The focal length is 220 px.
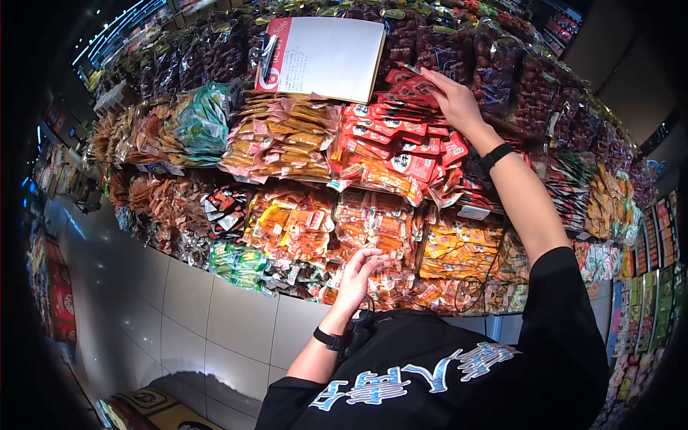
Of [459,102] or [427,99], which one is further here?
[427,99]

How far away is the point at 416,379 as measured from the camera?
0.697 ft

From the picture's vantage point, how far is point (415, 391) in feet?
0.620

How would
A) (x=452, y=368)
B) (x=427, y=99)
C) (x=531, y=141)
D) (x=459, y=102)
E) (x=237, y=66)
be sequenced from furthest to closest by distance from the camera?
(x=531, y=141)
(x=237, y=66)
(x=427, y=99)
(x=459, y=102)
(x=452, y=368)

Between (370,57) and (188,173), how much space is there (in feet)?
2.507

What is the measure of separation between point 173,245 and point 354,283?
3.772ft

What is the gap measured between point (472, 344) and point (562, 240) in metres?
0.203

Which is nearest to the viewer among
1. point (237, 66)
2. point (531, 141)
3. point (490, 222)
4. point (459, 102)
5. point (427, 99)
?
point (459, 102)

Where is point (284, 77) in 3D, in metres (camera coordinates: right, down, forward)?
(-0.176, -0.327, 0.436)

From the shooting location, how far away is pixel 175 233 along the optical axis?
35.65 inches

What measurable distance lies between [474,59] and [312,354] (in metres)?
0.762

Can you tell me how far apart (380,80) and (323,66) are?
151 millimetres

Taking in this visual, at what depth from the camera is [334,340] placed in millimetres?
371

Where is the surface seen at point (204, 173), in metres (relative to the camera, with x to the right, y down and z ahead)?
(-0.597, -0.154, 0.694)

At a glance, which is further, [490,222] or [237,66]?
[490,222]

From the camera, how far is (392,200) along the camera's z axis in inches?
25.61

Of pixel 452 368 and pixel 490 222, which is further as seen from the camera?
pixel 490 222

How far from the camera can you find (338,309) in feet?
1.245

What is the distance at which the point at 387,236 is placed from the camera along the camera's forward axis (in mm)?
698

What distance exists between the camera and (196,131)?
1.412ft

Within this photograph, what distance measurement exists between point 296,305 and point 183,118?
1.359 m

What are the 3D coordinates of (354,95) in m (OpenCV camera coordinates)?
(-0.009, -0.265, 0.446)

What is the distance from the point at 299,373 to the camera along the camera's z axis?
33.5 centimetres
